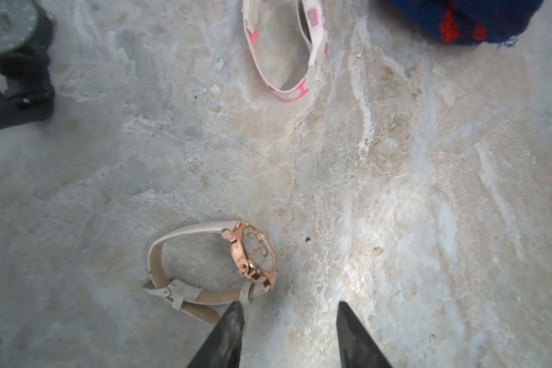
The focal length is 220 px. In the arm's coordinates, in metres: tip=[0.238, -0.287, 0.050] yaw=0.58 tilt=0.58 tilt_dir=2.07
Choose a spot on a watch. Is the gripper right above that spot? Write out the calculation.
Watch: at (190, 300)
Where the gripper would land: (287, 282)
Gap right in the picture ≈ -0.055 m
Gap up in the picture ≈ -0.005 m
Picture right, in the arm's axes = (cos(yaw), sin(yaw)) = (cos(0.58), sin(0.58)) = (0.836, 0.548)
Picture up, in the arm's axes = (-sin(yaw), cos(yaw)) = (-0.548, 0.836)
Move = gap right × picture right + gap up × picture up = -0.055 × (0.836, 0.548) + (-0.005) × (-0.548, 0.836) = (-0.043, -0.034) m
Goal = tip + move = (0.238, -0.287) + (-0.043, -0.034) = (0.195, -0.321) m
Distance to move = √((-0.043)² + (-0.034)²) = 0.055 m
Lined up (within 0.02 m)? 0.055 ≥ 0.02, so no
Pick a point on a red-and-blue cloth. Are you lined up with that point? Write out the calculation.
Red-and-blue cloth: at (467, 13)
Where the gripper would land: (287, 282)
Gap right in the picture ≈ 0.100 m
Gap up in the picture ≈ 0.141 m
Picture right, in the arm's axes = (cos(yaw), sin(yaw)) = (cos(0.58), sin(0.58)) = (0.836, 0.548)
Picture up, in the arm's axes = (-sin(yaw), cos(yaw)) = (-0.548, 0.836)
Move = gap right × picture right + gap up × picture up = 0.100 × (0.836, 0.548) + 0.141 × (-0.548, 0.836) = (0.006, 0.173) m
Goal = tip + move = (0.238, -0.287) + (0.006, 0.173) = (0.244, -0.114) m
Distance to move = √(0.006² + 0.173²) = 0.173 m
Lined up (within 0.02 m)? 0.173 ≥ 0.02, so no
